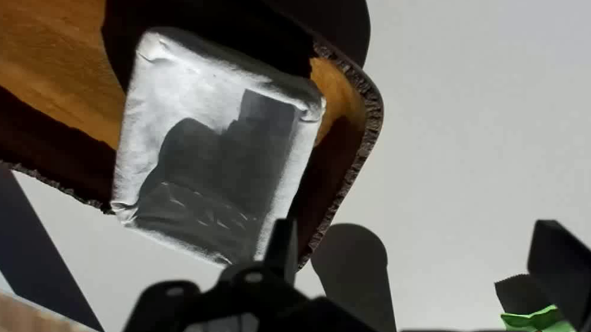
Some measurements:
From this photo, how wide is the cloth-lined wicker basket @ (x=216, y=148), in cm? About 15.0 cm across.
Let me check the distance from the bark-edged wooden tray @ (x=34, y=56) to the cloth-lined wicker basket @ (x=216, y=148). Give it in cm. Looks like 20.4 cm.
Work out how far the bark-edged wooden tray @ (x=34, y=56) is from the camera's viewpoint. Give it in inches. 17.1 in.
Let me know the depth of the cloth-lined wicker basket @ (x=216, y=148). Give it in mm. Its depth is about 429 mm.
